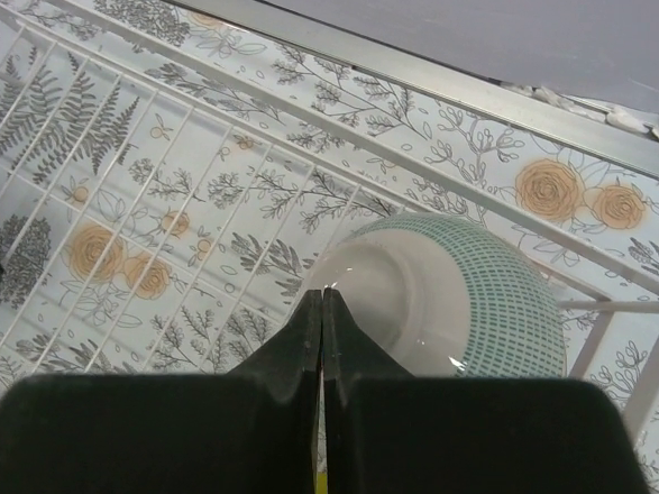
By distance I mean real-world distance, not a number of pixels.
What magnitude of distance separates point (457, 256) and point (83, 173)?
26.8cm

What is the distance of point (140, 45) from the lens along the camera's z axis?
1.014 ft

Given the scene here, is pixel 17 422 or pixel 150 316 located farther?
pixel 150 316

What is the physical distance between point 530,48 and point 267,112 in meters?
0.17

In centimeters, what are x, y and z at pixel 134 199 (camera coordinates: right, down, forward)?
(-13.1, -3.2, 29.4)

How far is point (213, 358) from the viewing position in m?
0.27

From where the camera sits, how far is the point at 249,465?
37 millimetres

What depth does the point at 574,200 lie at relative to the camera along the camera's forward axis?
0.26 metres

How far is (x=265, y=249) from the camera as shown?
27.7 centimetres

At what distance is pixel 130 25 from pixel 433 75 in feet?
0.72

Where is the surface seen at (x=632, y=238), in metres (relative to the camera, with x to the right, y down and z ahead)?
(0.177, -0.005, 0.256)

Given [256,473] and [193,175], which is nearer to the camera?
[256,473]

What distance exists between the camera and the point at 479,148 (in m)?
0.27

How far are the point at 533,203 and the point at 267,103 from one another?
181 mm

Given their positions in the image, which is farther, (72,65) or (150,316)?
(72,65)

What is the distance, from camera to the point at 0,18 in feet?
1.07

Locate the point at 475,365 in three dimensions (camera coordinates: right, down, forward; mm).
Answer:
(42, 34, 128)

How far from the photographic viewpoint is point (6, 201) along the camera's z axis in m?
0.30

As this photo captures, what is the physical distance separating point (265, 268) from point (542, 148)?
18.6 centimetres

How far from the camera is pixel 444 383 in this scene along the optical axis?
0.03m

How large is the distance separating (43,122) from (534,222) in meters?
0.33

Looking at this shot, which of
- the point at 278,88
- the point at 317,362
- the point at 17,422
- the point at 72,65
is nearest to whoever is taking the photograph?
the point at 17,422

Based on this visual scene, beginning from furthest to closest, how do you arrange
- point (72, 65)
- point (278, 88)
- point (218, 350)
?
point (72, 65) > point (278, 88) > point (218, 350)
